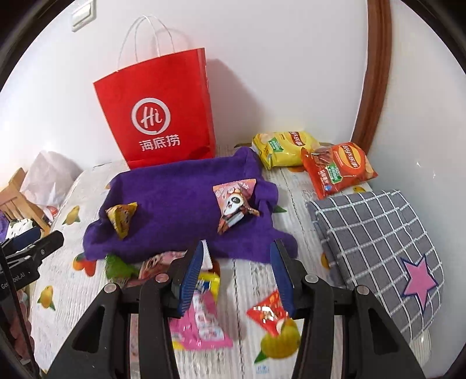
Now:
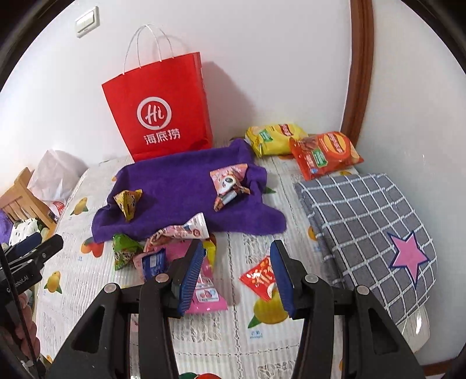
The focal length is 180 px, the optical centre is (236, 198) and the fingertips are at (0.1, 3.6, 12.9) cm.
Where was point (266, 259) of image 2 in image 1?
[275, 292]
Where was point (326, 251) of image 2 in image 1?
[340, 281]
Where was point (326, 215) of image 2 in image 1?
[341, 242]
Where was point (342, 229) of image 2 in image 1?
[358, 256]
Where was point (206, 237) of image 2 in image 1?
[209, 267]
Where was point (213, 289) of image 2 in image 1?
[218, 328]
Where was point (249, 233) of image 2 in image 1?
[257, 260]
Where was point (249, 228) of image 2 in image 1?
[256, 255]
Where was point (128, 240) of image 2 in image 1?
[121, 265]
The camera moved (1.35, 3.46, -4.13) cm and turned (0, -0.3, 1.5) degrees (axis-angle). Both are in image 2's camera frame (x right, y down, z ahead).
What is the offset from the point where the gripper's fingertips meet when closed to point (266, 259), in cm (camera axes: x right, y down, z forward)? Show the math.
Same point in image 1: (275, 292)
Lens distortion: too large to triangulate
Estimated depth ≈ 26.0 cm
Right of the camera ≈ 4.5 cm
Down from the camera ≈ 9.2 cm
Offset = (right, down, depth) − fingertips = (4.5, 9.2, 26.0) − (0.1, 3.6, 12.9) = (4.4, 5.6, 13.1) cm
Between the fingers? no
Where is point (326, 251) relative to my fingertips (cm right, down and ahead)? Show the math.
Same point in image 1: (340, 281)
Lens distortion: too large to triangulate
Estimated depth ≈ 25.4 cm
Right of the camera ≈ 14.5 cm
Down from the camera ≈ 8.5 cm
Offset = (right, down, depth) − fingertips = (14.5, 8.5, 25.4) − (0.1, 3.6, 12.9) = (14.4, 4.9, 12.5) cm
Between the fingers? no
